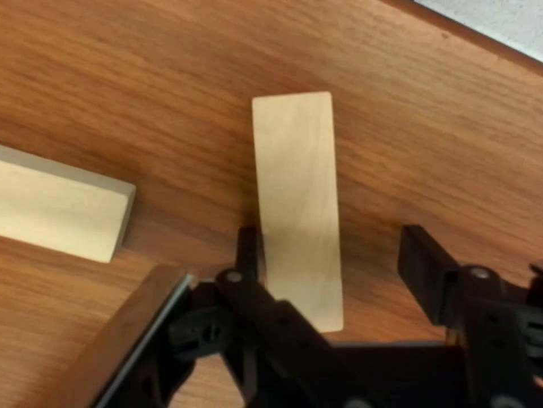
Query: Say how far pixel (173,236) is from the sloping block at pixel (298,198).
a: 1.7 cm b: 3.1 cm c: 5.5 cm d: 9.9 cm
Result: c
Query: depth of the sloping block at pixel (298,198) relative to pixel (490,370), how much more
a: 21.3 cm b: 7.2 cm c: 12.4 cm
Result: b
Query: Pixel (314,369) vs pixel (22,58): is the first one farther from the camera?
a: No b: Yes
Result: a
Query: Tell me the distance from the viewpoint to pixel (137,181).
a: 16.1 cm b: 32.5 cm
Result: a
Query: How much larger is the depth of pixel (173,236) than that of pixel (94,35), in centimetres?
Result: 2.6 cm
